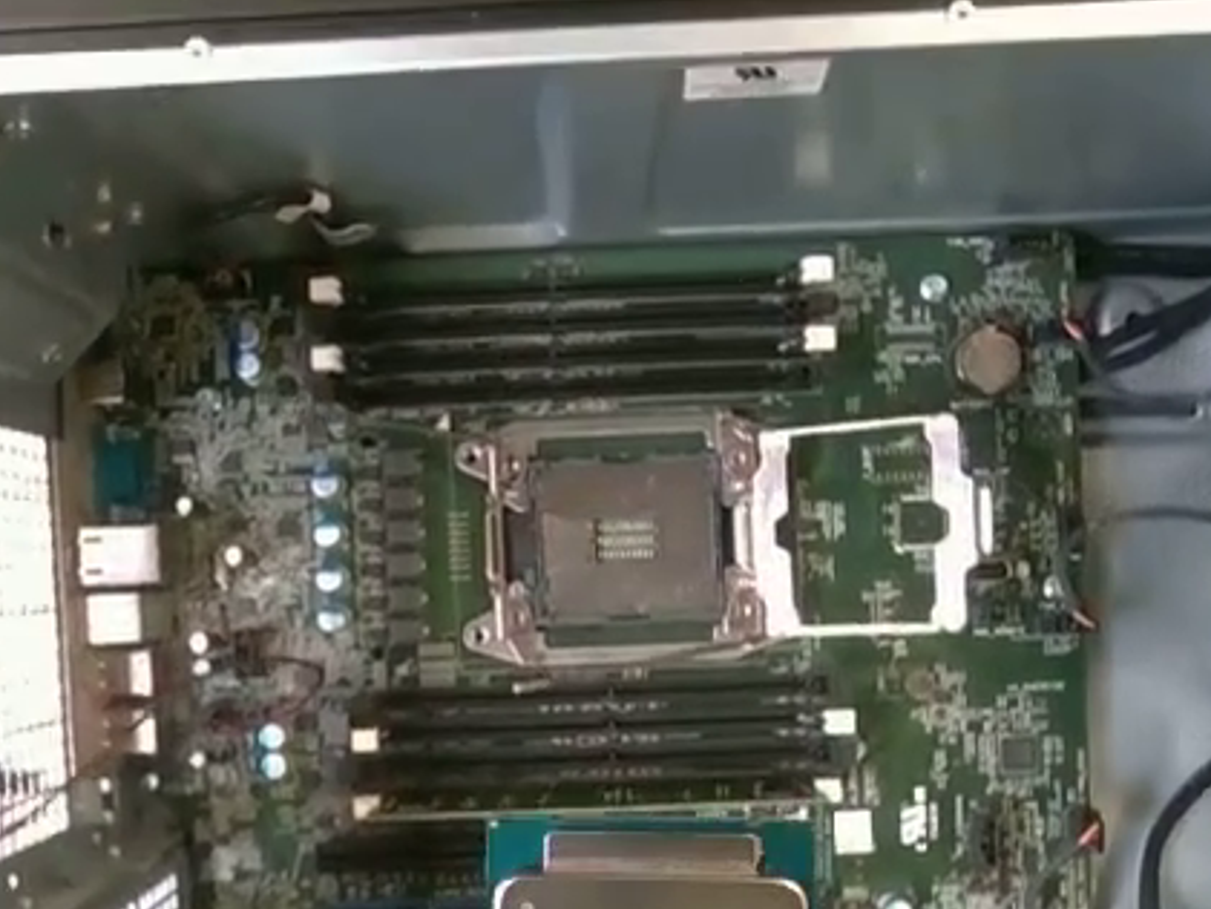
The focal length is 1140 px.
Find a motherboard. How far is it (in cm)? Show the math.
Location: (657, 530)
Edges: (183, 679), (1083, 656)
Size in the image = sqrt((1083 - 183)^2 + (679 - 656)^2) = 900 px
Physical size: about 28.5 cm
Depth = focal length * physical size / size in the image = 1140 * 28.5 / 900 = 36.1 cm
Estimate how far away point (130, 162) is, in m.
0.266
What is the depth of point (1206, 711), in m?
0.374
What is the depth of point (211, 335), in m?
0.357
